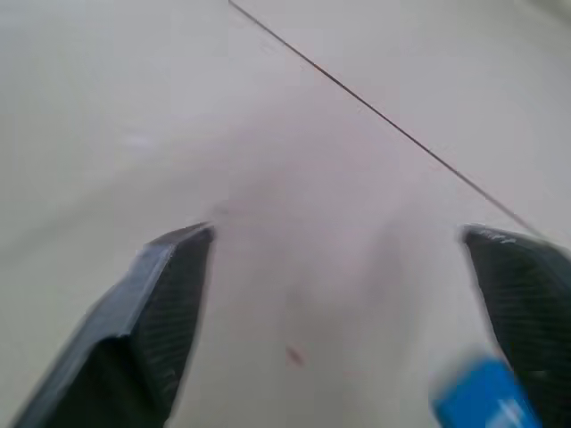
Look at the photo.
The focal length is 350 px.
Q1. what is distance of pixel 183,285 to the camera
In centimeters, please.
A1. 7.5cm

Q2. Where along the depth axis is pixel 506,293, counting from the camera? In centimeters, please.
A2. 7.7cm

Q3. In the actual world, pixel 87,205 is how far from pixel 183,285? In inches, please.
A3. 2.9in

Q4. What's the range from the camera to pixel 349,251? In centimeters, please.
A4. 13.9cm

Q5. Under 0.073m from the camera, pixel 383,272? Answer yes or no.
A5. no

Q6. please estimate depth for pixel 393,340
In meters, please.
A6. 0.124m

